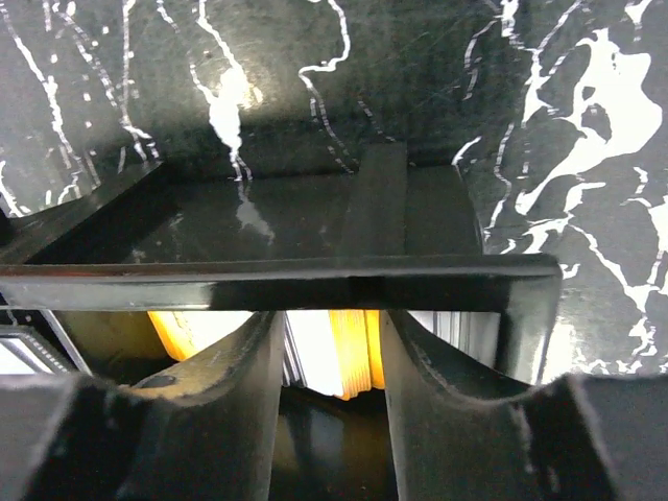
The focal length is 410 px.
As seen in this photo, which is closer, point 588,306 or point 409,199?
point 409,199

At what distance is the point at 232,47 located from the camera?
0.132m

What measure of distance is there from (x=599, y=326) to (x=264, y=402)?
146mm

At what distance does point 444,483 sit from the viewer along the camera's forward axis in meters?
0.067

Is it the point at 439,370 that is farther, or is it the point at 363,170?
the point at 363,170

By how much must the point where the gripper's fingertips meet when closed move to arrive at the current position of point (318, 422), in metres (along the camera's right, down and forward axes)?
(-0.007, 0.053, 0.028)

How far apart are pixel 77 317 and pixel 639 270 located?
7.77 inches

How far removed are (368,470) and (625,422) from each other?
0.148m

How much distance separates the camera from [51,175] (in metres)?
0.169

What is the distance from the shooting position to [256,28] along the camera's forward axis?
128 millimetres

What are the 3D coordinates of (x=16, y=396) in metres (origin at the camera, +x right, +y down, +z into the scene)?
(-0.027, 0.012, 0.033)

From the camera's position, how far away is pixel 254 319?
11.7 cm

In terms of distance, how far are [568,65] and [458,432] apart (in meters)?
0.116

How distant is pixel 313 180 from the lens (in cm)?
14.9

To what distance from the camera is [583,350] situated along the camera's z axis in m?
0.178

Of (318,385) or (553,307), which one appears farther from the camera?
(318,385)

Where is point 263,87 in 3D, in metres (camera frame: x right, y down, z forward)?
(-0.025, -0.056, 0.137)

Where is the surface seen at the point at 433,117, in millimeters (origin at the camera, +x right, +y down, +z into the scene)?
(31, -45, 134)

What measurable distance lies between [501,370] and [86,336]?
0.123 meters

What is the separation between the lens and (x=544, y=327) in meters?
0.081

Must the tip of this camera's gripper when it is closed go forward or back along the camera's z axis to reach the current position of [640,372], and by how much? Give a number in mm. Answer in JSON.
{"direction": "forward", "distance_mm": 30}

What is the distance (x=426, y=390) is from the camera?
0.233 feet

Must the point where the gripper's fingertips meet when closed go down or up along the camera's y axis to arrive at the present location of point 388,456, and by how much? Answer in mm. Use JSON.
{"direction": "down", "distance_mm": 62}

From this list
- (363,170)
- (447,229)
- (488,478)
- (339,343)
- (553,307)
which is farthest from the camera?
(339,343)

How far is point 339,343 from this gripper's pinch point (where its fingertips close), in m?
0.014

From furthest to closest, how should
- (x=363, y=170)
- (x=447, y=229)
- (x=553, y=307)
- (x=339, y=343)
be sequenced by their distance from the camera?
(x=339, y=343) → (x=363, y=170) → (x=447, y=229) → (x=553, y=307)

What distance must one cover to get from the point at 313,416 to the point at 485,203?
0.376 feet
